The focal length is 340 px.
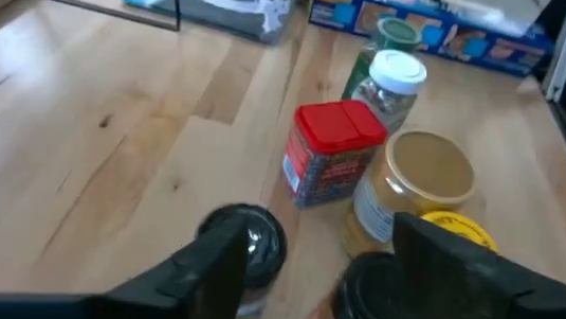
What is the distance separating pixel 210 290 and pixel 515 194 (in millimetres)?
391

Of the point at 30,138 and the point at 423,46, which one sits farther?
the point at 423,46

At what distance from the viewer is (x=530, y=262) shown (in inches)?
12.11

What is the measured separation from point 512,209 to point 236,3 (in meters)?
0.44

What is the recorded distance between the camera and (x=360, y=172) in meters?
0.29

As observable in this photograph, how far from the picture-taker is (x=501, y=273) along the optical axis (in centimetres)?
6.3

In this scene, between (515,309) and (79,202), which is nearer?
(515,309)

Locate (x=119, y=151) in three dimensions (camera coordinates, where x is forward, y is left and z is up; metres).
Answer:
(0.311, 0.149, 0.008)

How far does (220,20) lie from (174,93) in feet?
0.52

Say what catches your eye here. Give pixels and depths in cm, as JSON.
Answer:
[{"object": "red tin", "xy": [331, 149], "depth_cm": 24.8}, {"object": "white-topped jar", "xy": [398, 75], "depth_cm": 27.2}, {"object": "dark-lidded jar", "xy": [368, 293], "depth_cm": 15.5}]

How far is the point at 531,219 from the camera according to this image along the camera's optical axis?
341 mm

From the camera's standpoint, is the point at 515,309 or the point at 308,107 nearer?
the point at 515,309

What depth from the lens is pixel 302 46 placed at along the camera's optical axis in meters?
0.48

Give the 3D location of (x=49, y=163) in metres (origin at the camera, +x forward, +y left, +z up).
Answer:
(0.290, 0.199, -0.004)

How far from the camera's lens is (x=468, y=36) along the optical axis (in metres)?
0.49

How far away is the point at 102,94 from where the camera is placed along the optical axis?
0.35m

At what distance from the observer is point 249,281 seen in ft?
0.50

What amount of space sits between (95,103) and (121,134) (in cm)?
5.1
